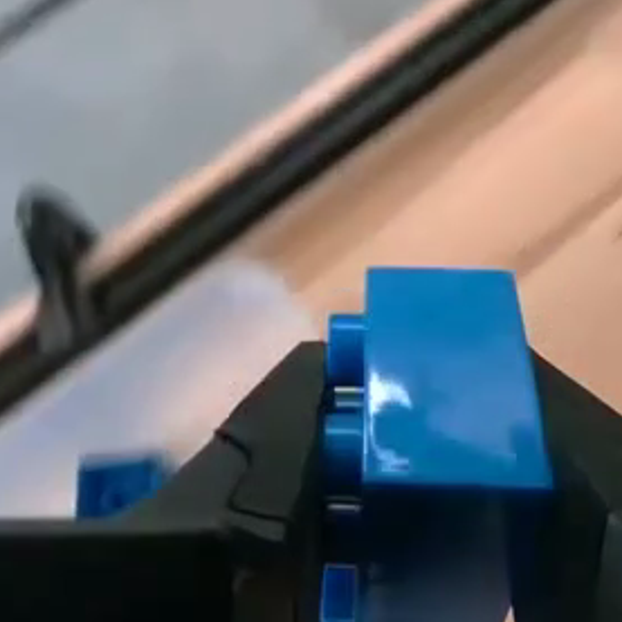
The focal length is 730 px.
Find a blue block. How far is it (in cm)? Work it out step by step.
Pixel: (450, 380)
Edge pixels: (362, 378), (533, 380)
Size in the image = sqrt((533 - 362)**2 + (380 - 378)**2) = 171 px
Actual size ~ 1.9 cm
Distance from the camera = focal length * actual size / size in the image = 730 * 1.9 / 171 = 8.1 cm
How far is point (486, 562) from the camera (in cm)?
8.0
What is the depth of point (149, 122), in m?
1.550
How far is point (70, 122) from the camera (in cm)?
159.2
